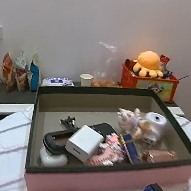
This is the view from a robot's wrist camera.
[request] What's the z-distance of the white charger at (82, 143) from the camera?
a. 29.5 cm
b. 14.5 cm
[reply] a.
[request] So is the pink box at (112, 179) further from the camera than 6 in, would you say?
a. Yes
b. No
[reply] a.
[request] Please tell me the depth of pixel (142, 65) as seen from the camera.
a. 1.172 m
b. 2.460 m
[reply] a.
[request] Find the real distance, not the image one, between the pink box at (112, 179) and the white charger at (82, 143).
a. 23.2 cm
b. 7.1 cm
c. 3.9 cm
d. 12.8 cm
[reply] b.
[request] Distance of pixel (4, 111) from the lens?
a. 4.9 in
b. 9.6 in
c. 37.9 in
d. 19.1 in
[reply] c.
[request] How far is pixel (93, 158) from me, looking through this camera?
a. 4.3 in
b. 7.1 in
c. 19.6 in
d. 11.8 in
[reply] d.
